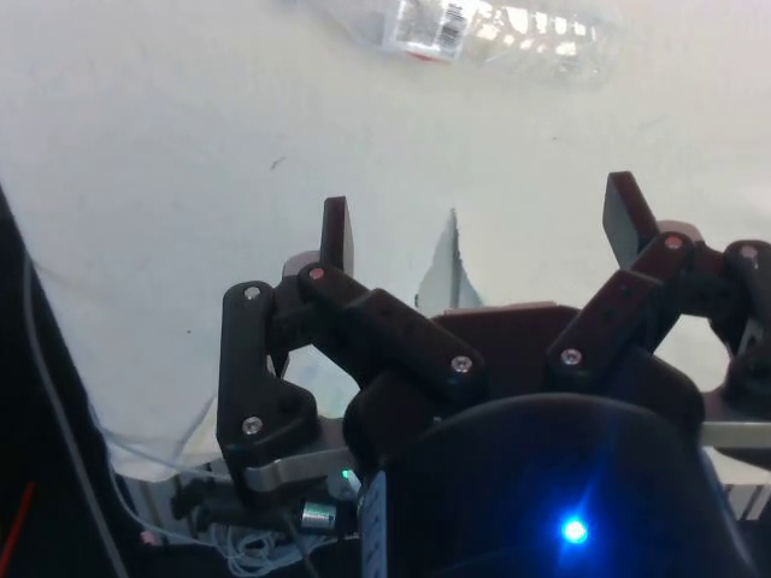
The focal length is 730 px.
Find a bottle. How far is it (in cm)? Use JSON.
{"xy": [549, 41], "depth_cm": 50.9}
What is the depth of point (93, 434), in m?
0.869
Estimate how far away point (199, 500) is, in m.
0.884
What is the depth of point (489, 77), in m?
0.559
